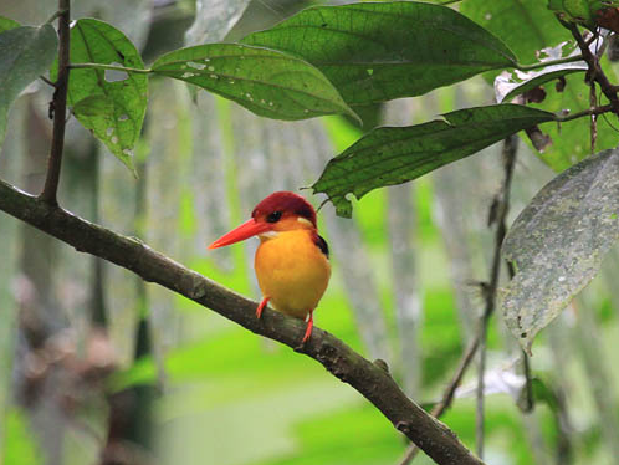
Operator: Is the green leaf @ (x=418, y=149) or the leaf stem @ (x=107, y=67) the larger object?
Robot: Probably the green leaf.
Operator: Give me the depth of the green leaf @ (x=418, y=149). I need it in millimetres.
Robot: That's 716 mm.
